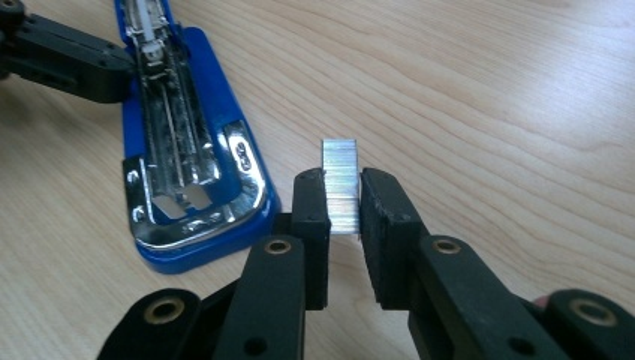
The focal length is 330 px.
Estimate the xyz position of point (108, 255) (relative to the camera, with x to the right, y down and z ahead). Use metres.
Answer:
(-0.084, 0.030, 0.131)

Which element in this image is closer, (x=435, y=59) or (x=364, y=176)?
(x=364, y=176)

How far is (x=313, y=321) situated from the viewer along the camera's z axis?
0.115 m

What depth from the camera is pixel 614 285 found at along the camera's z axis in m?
0.117

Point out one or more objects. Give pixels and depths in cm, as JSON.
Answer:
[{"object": "stapler", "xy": [190, 186], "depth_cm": 10.4}]

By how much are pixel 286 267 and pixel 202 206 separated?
5.6cm

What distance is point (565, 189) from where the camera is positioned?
0.137 metres

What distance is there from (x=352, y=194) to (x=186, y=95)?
0.283 feet

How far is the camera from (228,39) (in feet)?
0.641

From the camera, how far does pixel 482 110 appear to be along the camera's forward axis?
6.30 inches

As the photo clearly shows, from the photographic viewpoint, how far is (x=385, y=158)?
0.487 ft

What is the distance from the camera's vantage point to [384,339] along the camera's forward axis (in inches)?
4.39

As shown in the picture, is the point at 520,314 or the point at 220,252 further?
the point at 220,252

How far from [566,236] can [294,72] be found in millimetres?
147

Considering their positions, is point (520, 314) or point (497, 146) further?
point (497, 146)

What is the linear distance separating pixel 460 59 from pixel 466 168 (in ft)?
0.236

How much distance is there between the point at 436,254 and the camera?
0.068 metres

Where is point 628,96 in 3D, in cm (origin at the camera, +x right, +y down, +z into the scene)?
(15.5, -4.2, 16.0)
